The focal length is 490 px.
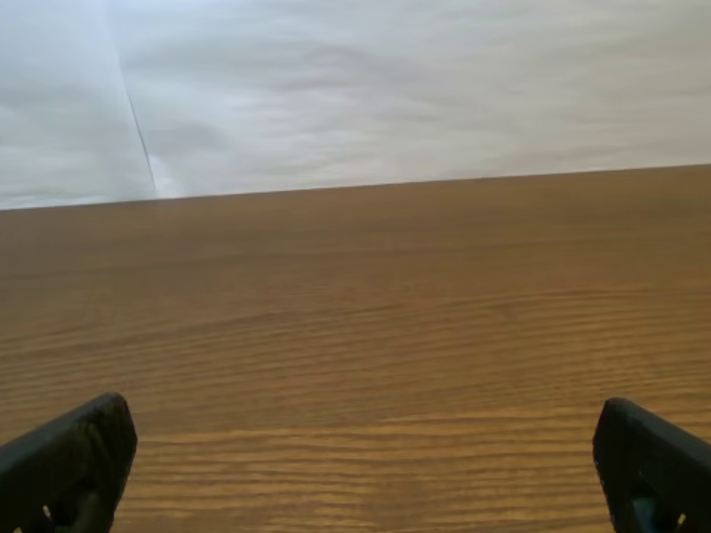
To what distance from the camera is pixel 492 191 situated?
597 mm

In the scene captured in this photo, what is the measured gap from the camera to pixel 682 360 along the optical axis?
13.44 inches

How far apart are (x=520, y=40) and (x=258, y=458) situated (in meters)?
0.511

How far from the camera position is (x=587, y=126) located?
602 millimetres

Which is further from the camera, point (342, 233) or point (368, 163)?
point (368, 163)

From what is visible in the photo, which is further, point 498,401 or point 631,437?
point 498,401

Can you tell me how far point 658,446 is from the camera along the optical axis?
0.252 feet

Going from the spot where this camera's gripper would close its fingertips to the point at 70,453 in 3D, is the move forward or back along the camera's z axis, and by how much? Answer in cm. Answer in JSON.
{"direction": "back", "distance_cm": 2.0}

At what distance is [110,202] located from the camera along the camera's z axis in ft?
2.071

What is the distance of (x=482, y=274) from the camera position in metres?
0.448

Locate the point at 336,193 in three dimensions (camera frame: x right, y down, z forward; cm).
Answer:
(-2.3, -9.3, 61.6)

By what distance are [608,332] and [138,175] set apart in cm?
55.7

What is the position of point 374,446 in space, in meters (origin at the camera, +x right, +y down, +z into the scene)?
(0.012, 0.110, 0.295)

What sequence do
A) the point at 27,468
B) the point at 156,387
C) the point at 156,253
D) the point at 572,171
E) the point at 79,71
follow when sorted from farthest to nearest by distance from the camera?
1. the point at 572,171
2. the point at 79,71
3. the point at 156,253
4. the point at 156,387
5. the point at 27,468

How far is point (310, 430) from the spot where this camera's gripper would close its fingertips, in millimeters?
224

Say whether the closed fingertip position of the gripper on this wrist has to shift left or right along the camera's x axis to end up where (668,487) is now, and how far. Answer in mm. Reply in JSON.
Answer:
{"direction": "right", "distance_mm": 47}

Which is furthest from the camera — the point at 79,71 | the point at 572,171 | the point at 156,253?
the point at 572,171

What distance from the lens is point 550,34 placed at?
21.32 inches

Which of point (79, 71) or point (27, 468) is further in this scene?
point (79, 71)

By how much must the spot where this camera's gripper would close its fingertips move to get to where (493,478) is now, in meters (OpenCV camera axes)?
(0.077, 0.089, 0.173)

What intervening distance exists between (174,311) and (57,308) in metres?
0.112

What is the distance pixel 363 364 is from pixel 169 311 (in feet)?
0.604

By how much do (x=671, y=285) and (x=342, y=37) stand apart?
0.413 meters

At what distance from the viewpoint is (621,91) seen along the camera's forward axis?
580 millimetres

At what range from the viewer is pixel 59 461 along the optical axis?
0.077 meters

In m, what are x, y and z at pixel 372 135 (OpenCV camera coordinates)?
(0.021, -0.161, 0.599)

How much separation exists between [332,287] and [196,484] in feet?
0.679
